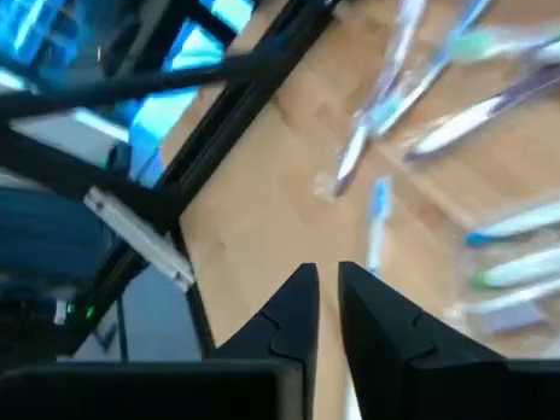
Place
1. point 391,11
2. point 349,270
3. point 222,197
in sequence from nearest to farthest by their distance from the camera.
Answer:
point 349,270 < point 391,11 < point 222,197

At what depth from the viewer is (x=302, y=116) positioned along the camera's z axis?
0.389 m

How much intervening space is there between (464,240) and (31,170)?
40.1 centimetres

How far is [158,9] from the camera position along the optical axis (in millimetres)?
706

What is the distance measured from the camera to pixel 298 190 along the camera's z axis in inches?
13.93

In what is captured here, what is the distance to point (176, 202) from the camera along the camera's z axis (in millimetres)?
489

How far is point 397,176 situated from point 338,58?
0.163 m

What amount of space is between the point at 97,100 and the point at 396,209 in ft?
0.986

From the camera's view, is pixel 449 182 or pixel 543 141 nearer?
pixel 543 141

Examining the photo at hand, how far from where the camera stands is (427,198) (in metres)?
0.256

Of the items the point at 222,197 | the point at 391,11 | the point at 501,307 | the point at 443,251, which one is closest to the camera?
the point at 501,307

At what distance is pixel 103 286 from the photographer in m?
0.560

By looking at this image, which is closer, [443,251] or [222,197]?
[443,251]

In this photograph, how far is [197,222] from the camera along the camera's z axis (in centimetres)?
46.5

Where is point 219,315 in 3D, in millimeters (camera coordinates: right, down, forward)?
(-57, 100, 374)

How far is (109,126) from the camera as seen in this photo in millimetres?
3231

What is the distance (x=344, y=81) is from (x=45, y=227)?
108.69 inches

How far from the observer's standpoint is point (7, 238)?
239.9 cm

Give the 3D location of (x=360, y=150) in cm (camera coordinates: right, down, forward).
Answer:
(6.5, -4.8, 31.3)

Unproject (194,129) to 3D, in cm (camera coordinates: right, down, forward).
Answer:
(-10.9, -10.3, 50.7)

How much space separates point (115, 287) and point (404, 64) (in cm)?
46.9

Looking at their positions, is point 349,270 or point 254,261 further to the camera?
point 254,261

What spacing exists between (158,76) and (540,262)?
1.194ft
